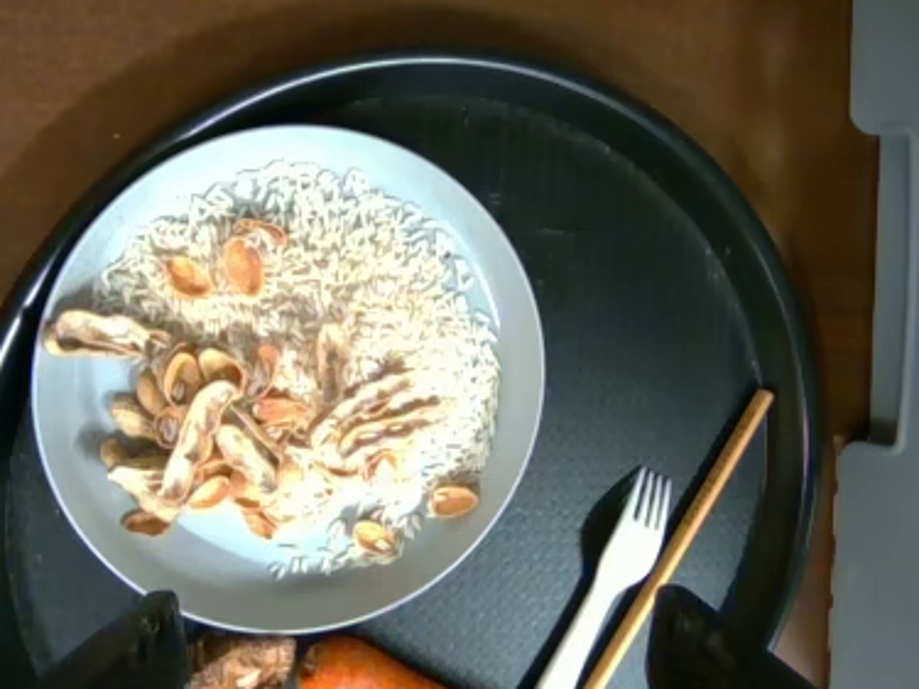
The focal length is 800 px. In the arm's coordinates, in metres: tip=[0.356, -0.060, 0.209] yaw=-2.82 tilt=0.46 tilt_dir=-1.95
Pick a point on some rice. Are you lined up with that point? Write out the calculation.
Rice: pixel (368, 273)
Where the gripper would land: (252, 387)
Error right in the picture ≈ 0.044 m
Error up in the picture ≈ 0.039 m
Picture right, in the arm's axes = (cos(yaw), sin(yaw)) = (cos(-2.82), sin(-2.82)) = (-0.949, -0.316)
Picture up, in the arm's axes = (-sin(yaw), cos(yaw)) = (0.316, -0.949)
Move = error right * picture right + error up * picture up = 0.044 * (-0.949, -0.316) + 0.039 * (0.316, -0.949) = (-0.029, -0.051) m
New position = tip + move = (0.356, -0.060) + (-0.029, -0.051) = (0.327, -0.111) m
Length of the move = sqrt((-0.029)^2 + (-0.051)^2) = 0.059 m
Lined up (within 0.02 m)? 0.059 >= 0.02, so no
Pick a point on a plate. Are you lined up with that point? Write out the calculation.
Plate: pixel (207, 560)
Where the gripper would land: (252, 387)
Error right in the picture ≈ -0.016 m
Error up in the picture ≈ -0.068 m
Picture right, in the arm's axes = (cos(yaw), sin(yaw)) = (cos(-2.82), sin(-2.82)) = (-0.949, -0.316)
Picture up, in the arm's axes = (-sin(yaw), cos(yaw)) = (0.316, -0.949)
Move = error right * picture right + error up * picture up = -0.016 * (-0.949, -0.316) + (-0.068) * (0.316, -0.949) = (-0.006, 0.070) m
New position = tip + move = (0.356, -0.060) + (-0.006, 0.070) = (0.350, 0.010) m
Length of the move = sqrt((-0.006)^2 + 0.070^2) = 0.070 m
Lined up (within 0.02 m)? 0.070 >= 0.02, so no
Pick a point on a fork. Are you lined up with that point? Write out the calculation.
Fork: pixel (631, 552)
Where the gripper would land: (252, 387)
Error right in the picture ≈ 0.166 m
Error up in the picture ≈ -0.085 m
Picture right, in the arm's axes = (cos(yaw), sin(yaw)) = (cos(-2.82), sin(-2.82)) = (-0.949, -0.316)
Picture up, in the arm's axes = (-sin(yaw), cos(yaw)) = (0.316, -0.949)
Move = error right * picture right + error up * picture up = 0.166 * (-0.949, -0.316) + (-0.085) * (0.316, -0.949) = (-0.184, 0.028) m
New position = tip + move = (0.356, -0.060) + (-0.184, 0.028) = (0.172, -0.032) m
Length of the move = sqrt((-0.184)^2 + 0.028^2) = 0.186 m
Lined up (within 0.02 m)? 0.186 >= 0.02, so no
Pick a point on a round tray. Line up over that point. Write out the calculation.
Round tray: pixel (626, 216)
Where the gripper would land: (252, 387)
Error right in the picture ≈ 0.162 m
Error up in the picture ≈ 0.064 m
Picture right, in the arm's axes = (cos(yaw), sin(yaw)) = (cos(-2.82), sin(-2.82)) = (-0.949, -0.316)
Picture up, in the arm's axes = (-sin(yaw), cos(yaw)) = (0.316, -0.949)
Move = error right * picture right + error up * picture up = 0.162 * (-0.949, -0.316) + 0.064 * (0.316, -0.949) = (-0.134, -0.112) m
New position = tip + move = (0.356, -0.060) + (-0.134, -0.112) = (0.222, -0.172) m
Length of the move = sqrt((-0.134)^2 + (-0.112)^2) = 0.175 m
Already lined up (within 0.02 m)? 0.175 >= 0.02, so no
